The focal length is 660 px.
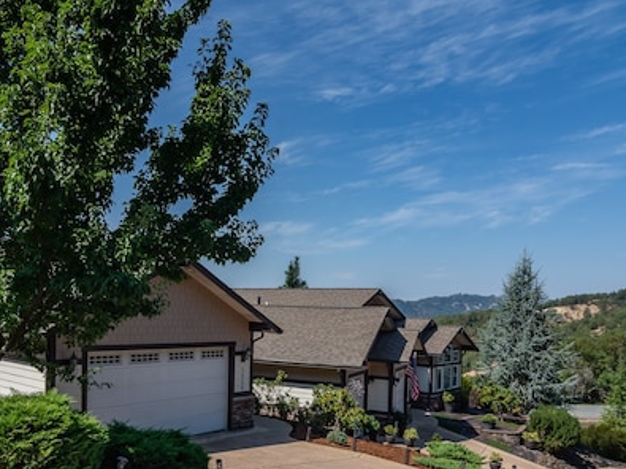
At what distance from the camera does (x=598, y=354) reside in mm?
68404

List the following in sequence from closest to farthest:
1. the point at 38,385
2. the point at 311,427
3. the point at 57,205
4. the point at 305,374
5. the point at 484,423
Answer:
the point at 57,205, the point at 38,385, the point at 311,427, the point at 305,374, the point at 484,423

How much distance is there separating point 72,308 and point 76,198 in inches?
68.7

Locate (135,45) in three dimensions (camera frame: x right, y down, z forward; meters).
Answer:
(-2.48, -2.63, 9.06)

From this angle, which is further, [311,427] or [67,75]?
[311,427]

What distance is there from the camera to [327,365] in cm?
2330

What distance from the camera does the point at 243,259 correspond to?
10156 millimetres

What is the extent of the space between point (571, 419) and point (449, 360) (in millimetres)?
15805

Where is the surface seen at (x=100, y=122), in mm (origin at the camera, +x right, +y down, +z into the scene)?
(-2957, -1554, 8980)

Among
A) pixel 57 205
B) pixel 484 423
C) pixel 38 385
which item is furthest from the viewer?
pixel 484 423

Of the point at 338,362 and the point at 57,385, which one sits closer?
the point at 57,385

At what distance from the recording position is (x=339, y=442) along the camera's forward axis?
19.3 meters

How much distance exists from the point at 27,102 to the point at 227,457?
33.8ft

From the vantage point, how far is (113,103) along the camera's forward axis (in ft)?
29.1

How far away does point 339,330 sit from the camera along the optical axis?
26.2m

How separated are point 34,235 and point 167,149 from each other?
98.1 inches

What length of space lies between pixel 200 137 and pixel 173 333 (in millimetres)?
9102

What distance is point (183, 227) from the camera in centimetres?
981

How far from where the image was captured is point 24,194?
7.56m

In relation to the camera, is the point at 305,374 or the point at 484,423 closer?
the point at 305,374

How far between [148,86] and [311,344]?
17.0m

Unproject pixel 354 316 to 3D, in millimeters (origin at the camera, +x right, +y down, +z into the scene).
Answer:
(1685, 3413, 27485)

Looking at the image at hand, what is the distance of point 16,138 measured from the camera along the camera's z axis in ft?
25.8
